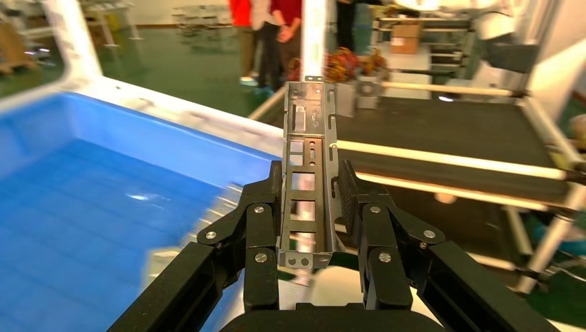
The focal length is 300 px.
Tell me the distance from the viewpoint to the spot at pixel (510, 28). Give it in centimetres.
160.1 centimetres

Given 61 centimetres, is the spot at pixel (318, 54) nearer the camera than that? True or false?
true

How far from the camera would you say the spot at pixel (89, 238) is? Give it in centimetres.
31.5 centimetres

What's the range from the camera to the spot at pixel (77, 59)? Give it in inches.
22.4 inches

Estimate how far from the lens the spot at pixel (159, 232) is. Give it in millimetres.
335 millimetres

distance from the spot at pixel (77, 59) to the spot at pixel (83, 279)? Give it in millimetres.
478 millimetres

